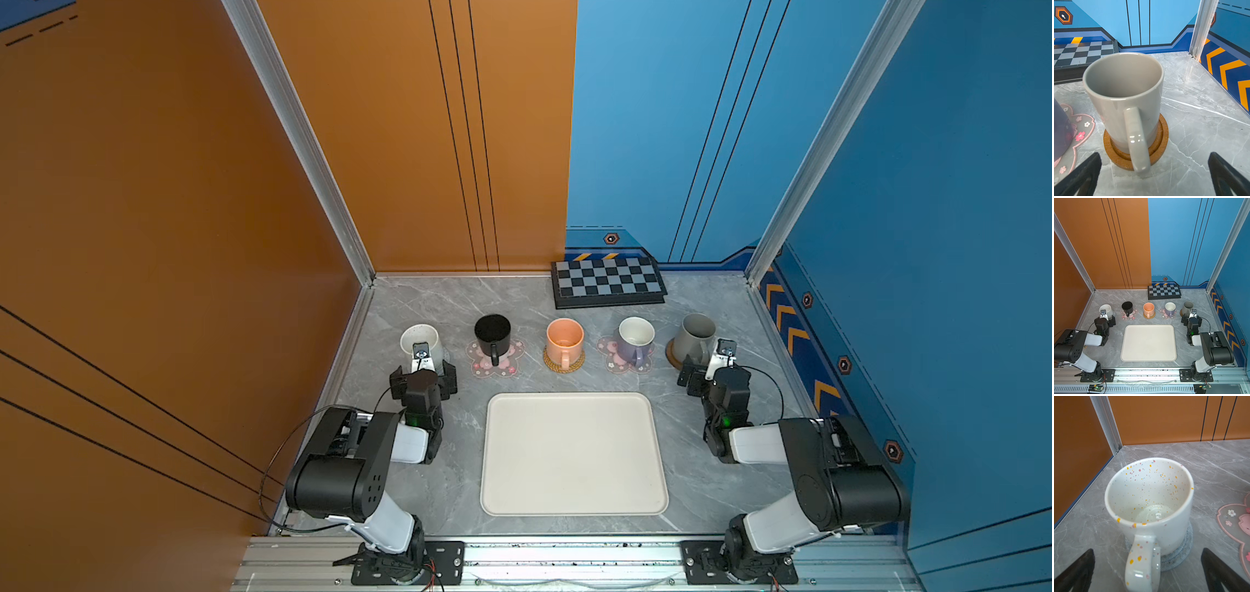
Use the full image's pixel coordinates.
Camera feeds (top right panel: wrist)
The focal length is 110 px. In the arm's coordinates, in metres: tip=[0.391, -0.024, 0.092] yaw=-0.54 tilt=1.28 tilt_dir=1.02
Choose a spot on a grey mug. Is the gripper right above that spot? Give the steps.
Grey mug: at (1123, 84)
Spot straight below the gripper: (1151, 180)
Offset right in the image ≈ -0.043 m
Offset up in the image ≈ 0.093 m
Image right, in the arm's axes = (cos(yaw), sin(yaw)) = (cos(-0.54), sin(-0.54)) = (0.858, -0.514)
Image up, in the arm's axes = (-sin(yaw), cos(yaw)) = (0.514, 0.858)
Move = offset right × image right + offset up × image up = -0.043 × (0.858, -0.514) + 0.093 × (0.514, 0.858) = (0.011, 0.102) m
Goal = tip + move = (0.391, -0.024) + (0.011, 0.102) = (0.402, 0.078) m
Distance to move = √(0.011² + 0.102²) = 0.103 m
Lined up (within 0.02 m)? 0.103 ≥ 0.02, so no
